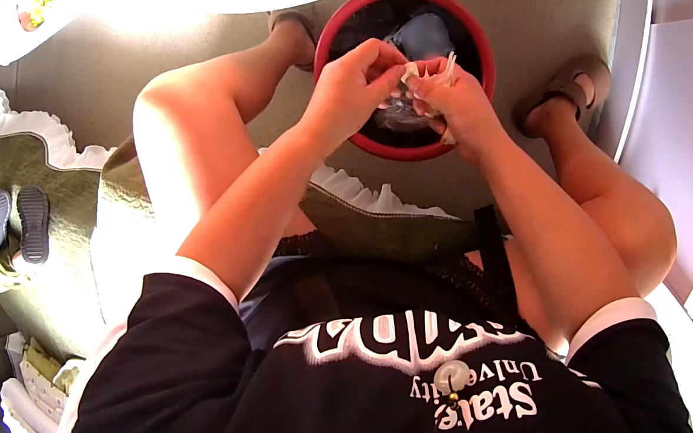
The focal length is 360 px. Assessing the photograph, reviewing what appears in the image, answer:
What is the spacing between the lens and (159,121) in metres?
0.337

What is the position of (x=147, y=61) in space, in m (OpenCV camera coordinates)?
(-0.547, -0.421, 0.818)

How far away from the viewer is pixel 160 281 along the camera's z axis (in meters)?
0.262

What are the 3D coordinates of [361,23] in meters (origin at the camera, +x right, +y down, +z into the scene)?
(0.021, -0.255, 0.431)

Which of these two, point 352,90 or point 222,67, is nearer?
point 352,90

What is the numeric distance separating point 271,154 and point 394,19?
0.921 feet

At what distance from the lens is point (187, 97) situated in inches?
13.83

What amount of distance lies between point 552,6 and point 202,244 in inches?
30.56

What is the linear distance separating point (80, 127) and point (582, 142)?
1.402 m

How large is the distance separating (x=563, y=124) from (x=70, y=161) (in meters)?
1.061

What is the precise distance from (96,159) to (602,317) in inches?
38.64

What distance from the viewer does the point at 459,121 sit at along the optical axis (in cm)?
33.0

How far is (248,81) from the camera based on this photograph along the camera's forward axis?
1.460 ft

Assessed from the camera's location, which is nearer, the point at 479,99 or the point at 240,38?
the point at 479,99

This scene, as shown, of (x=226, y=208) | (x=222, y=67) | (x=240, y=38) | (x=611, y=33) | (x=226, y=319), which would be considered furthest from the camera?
(x=240, y=38)

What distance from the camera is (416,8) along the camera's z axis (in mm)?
413

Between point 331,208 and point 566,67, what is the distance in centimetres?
57.2

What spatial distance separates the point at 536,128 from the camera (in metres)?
0.610

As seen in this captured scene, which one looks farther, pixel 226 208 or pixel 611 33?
pixel 611 33

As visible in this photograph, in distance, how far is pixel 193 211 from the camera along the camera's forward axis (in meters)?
0.364

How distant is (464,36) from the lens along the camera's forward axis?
406 mm

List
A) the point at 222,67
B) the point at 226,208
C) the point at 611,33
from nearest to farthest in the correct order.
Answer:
the point at 226,208 → the point at 222,67 → the point at 611,33

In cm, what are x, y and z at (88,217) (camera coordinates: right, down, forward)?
(-51.8, 1.0, 59.2)
